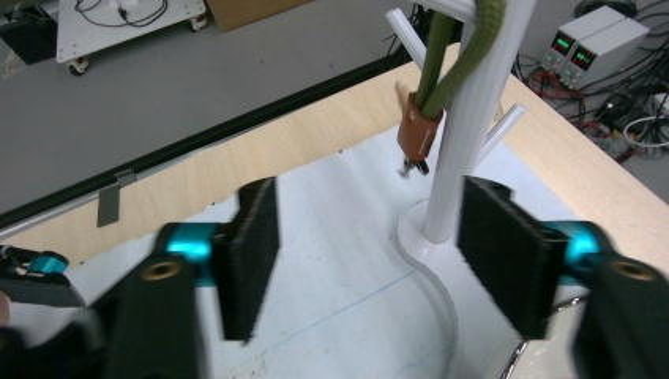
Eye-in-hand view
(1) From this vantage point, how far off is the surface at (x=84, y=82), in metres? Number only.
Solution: 1.505
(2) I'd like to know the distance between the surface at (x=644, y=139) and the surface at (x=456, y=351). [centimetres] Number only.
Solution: 119.0
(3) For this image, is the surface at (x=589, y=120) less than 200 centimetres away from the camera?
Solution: Yes.
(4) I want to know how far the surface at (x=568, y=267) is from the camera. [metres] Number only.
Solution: 0.073
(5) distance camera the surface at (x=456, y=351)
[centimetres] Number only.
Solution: 21.7
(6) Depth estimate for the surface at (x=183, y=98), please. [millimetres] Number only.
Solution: 1377
